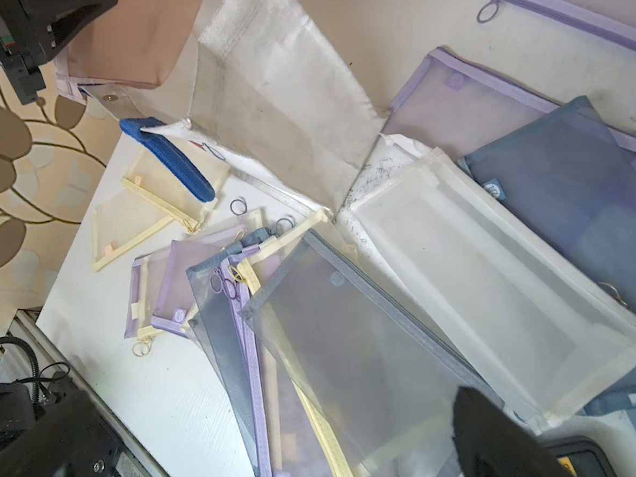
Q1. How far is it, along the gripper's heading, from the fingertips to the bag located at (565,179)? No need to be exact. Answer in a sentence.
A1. The along-axis distance from the fingertips to the bag located at (565,179) works out to 0.23 meters.

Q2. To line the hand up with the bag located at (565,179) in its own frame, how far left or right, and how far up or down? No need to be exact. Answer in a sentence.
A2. The sideways and vertical offset from the gripper's axis to the bag located at (565,179) is 0.26 meters right and 0.03 meters down.

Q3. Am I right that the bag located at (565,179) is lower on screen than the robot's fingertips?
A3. No.

